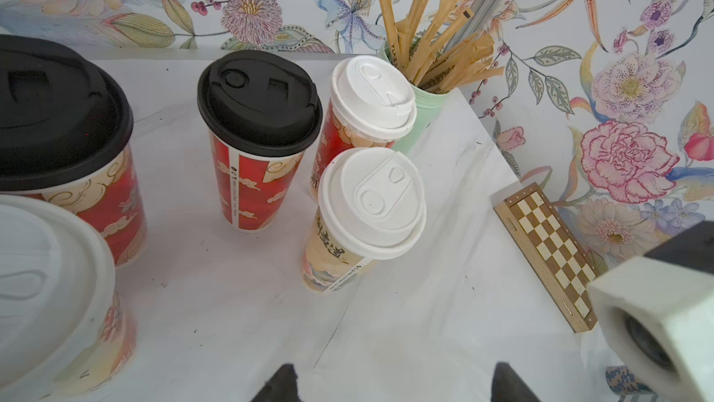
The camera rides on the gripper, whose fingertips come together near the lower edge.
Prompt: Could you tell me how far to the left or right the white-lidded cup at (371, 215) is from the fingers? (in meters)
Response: left by 0.017

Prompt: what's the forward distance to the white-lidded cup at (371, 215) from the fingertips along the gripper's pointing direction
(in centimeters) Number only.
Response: 12.9

